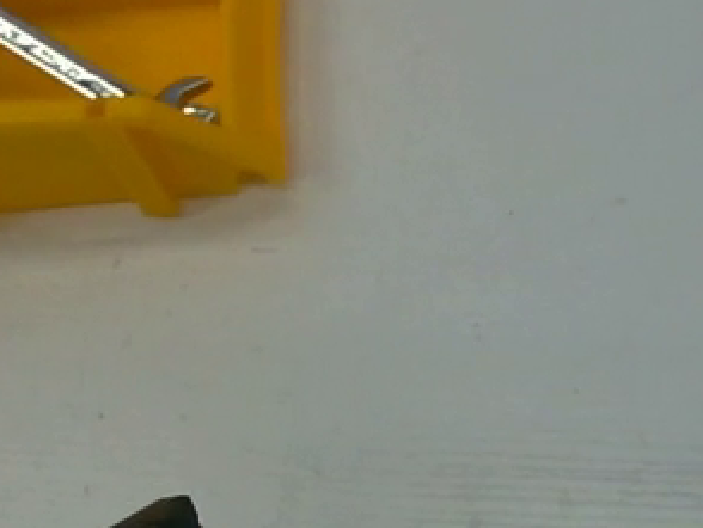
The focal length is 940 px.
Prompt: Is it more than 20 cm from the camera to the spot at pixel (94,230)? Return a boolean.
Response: true

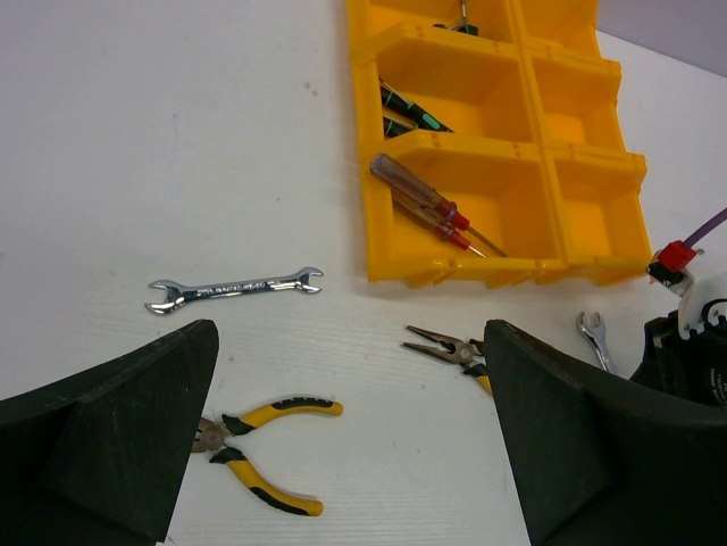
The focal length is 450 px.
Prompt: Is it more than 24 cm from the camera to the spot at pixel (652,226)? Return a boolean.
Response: true

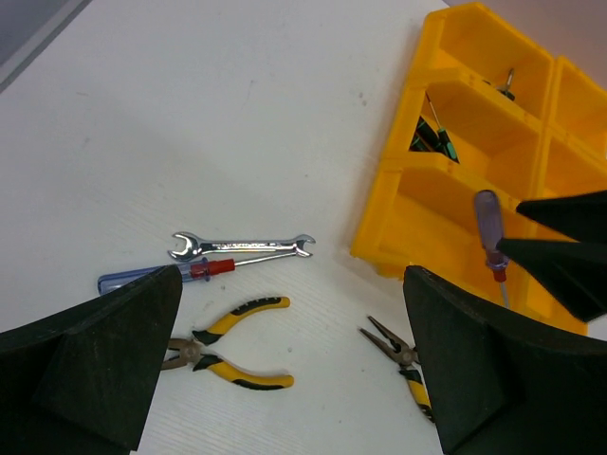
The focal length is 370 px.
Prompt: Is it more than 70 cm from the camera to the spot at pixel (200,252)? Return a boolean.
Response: false

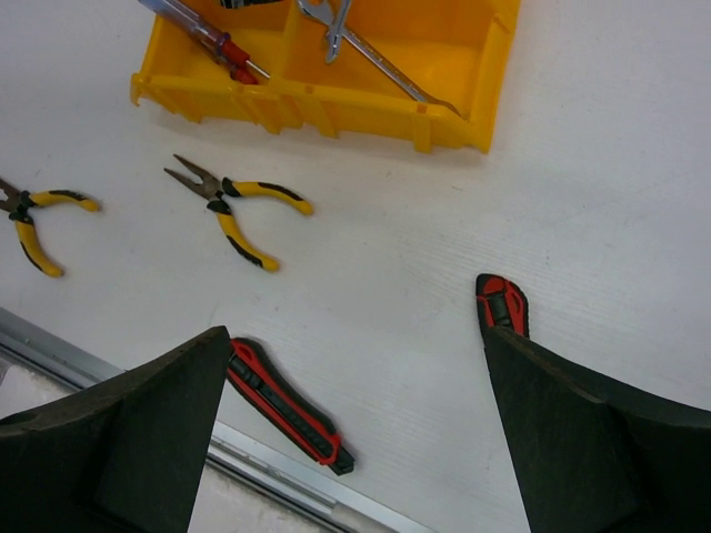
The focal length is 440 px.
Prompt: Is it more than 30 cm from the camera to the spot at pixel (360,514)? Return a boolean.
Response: true

